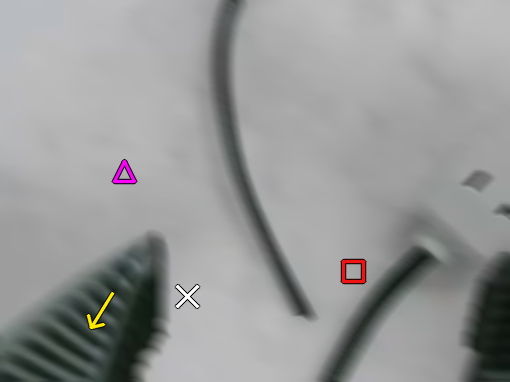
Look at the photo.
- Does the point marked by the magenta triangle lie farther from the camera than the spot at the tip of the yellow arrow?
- yes
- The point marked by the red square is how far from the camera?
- 0.198 m
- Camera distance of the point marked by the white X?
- 0.201 m
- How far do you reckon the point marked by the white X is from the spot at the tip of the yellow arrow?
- 0.101 m
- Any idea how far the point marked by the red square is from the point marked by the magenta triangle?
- 0.078 m
